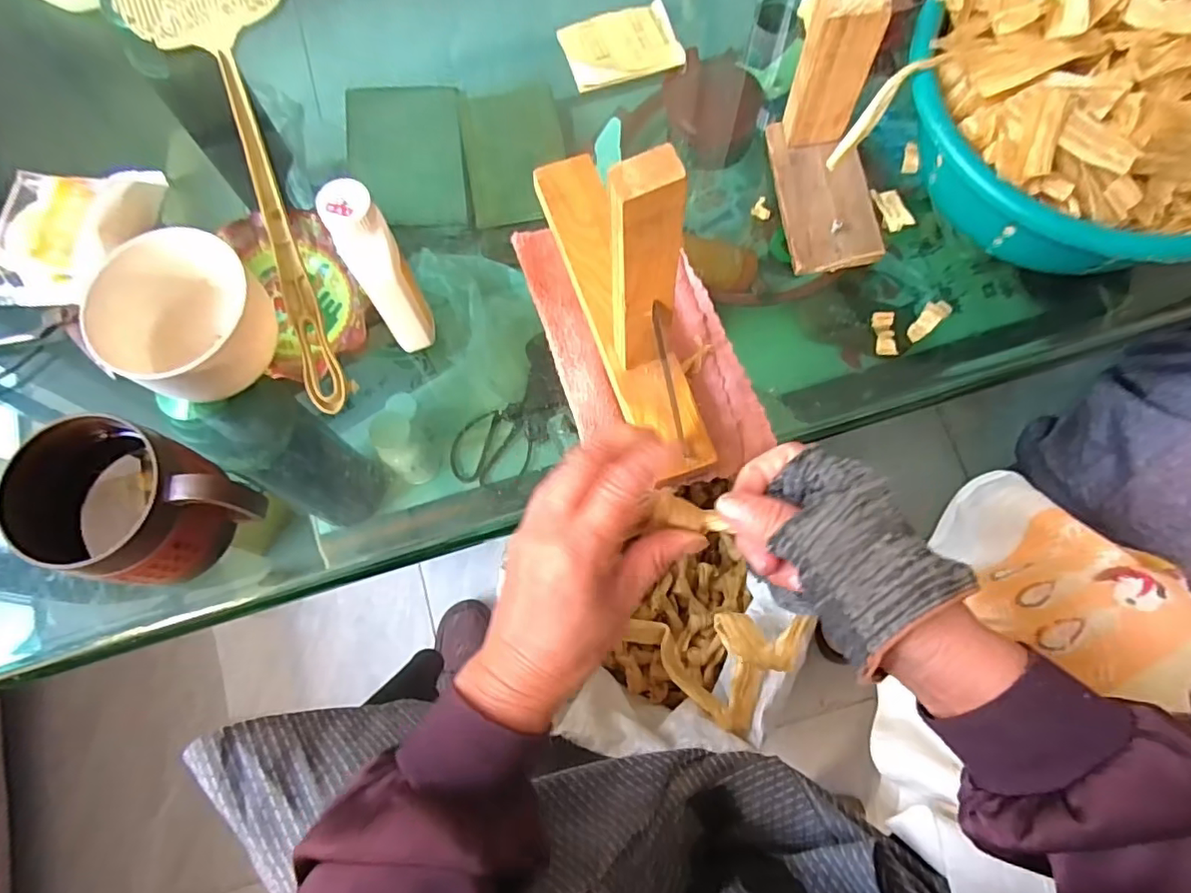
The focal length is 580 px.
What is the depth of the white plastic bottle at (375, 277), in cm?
37.3
